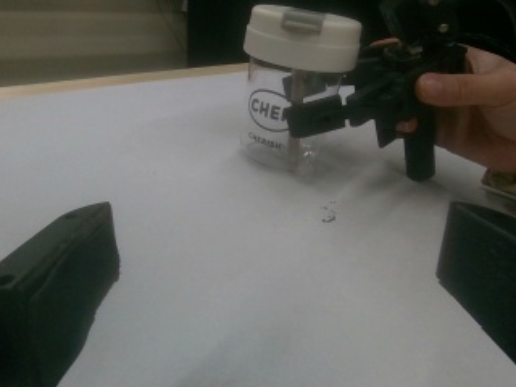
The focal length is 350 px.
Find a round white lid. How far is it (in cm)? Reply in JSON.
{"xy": [300, 39], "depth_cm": 21.9}
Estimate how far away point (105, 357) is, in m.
0.136
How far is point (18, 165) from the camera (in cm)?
24.2
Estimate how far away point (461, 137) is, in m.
0.273
